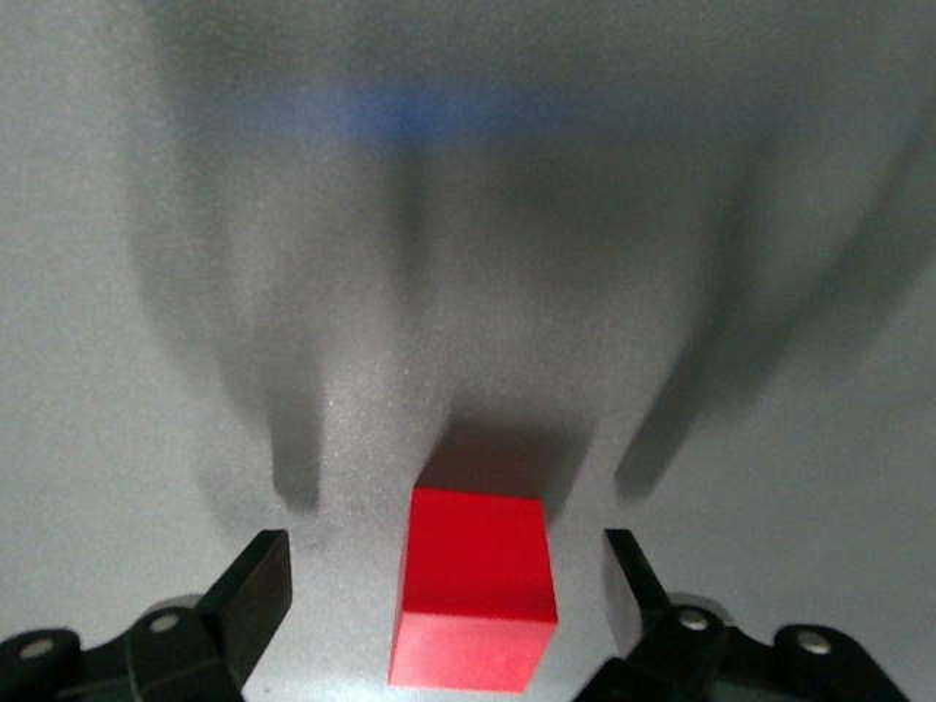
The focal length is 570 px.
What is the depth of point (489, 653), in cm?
12.8
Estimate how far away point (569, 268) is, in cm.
11.1
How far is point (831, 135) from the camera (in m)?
0.096
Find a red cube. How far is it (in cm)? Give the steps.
Location: (476, 620)
Opposite edges: (403, 585), (554, 600)
Size in the image = sqrt((554 - 403)**2 + (600 - 585)**2) = 152 px
True size ~ 3.4 cm
Distance from the camera = focal length * true size / size in the image = 570 * 3.4 / 152 = 12.8 cm
